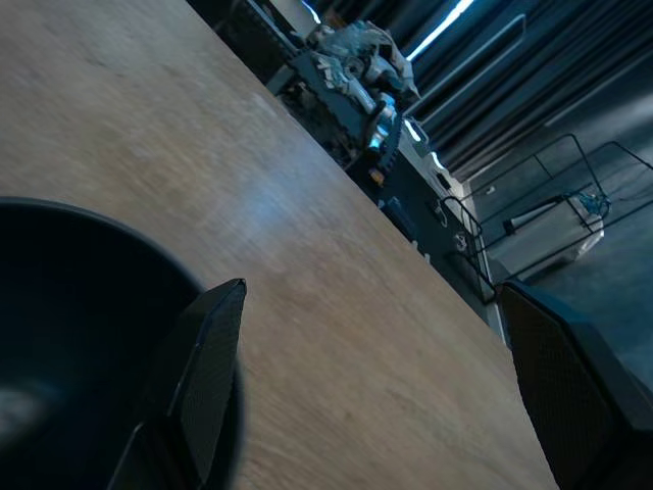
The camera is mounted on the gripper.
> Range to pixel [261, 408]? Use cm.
20.3 centimetres
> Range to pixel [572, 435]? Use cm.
7.4 centimetres
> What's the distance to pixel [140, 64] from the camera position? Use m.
0.276 metres
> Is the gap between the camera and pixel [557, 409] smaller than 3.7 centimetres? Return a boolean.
false
